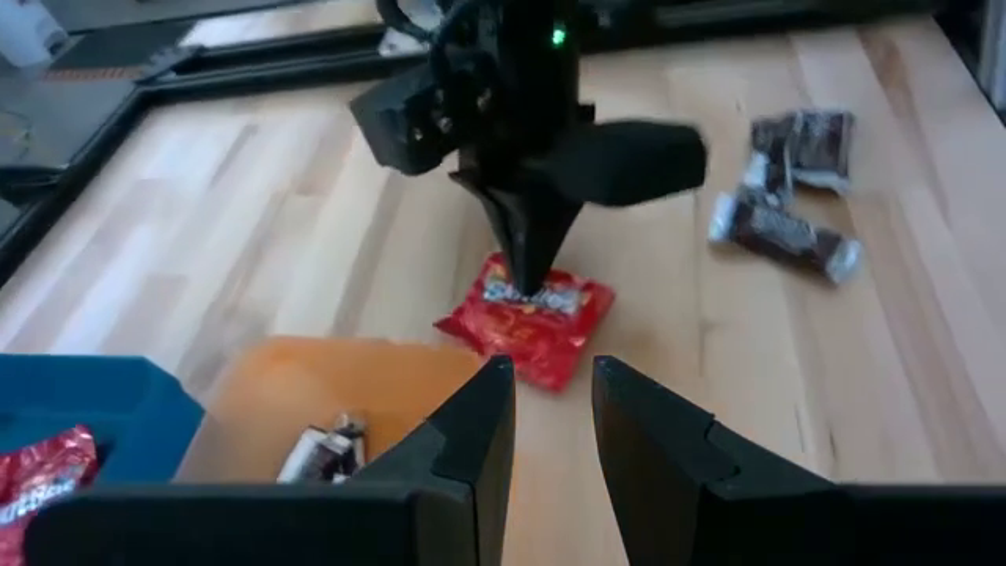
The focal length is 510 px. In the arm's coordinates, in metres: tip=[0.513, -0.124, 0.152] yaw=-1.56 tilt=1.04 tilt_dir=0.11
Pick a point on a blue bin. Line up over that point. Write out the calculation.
Blue bin: at (110, 393)
Where the gripper would land: (587, 542)
Error right in the image: about -0.256 m
Error up in the image: about 0.078 m
Image right, in the arm's axes = (cos(yaw), sin(yaw)) = (cos(-1.56), sin(-1.56)) = (0.011, -1.000)
Image up, in the arm's axes = (-sin(yaw), cos(yaw)) = (1.000, 0.011)
Move = error right * image right + error up * image up = -0.256 * (0.011, -1.000) + 0.078 * (1.000, 0.011) = (0.075, 0.257) m
New position = tip + move = (0.513, -0.124) + (0.075, 0.257) = (0.588, 0.133) m
Distance to move = sqrt(0.075^2 + 0.257^2) = 0.268 m
Lined up to begin with (within 0.02 m)? 0.268 >= 0.02, so no
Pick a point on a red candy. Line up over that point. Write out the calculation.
Red candy: at (536, 329)
Where the gripper would land: (587, 542)
Error right in the image: about -0.018 m
Error up in the image: about 0.108 m
Image right, in the arm's axes = (cos(yaw), sin(yaw)) = (cos(-1.56), sin(-1.56)) = (0.011, -1.000)
Image up, in the arm's axes = (-sin(yaw), cos(yaw)) = (1.000, 0.011)
Move = error right * image right + error up * image up = -0.018 * (0.011, -1.000) + 0.108 * (1.000, 0.011) = (0.108, 0.019) m
New position = tip + move = (0.513, -0.124) + (0.108, 0.019) = (0.621, -0.105) m
Distance to move = sqrt(0.108^2 + 0.019^2) = 0.110 m
Lined up to begin with (within 0.02 m)? 0.110 >= 0.02, so no
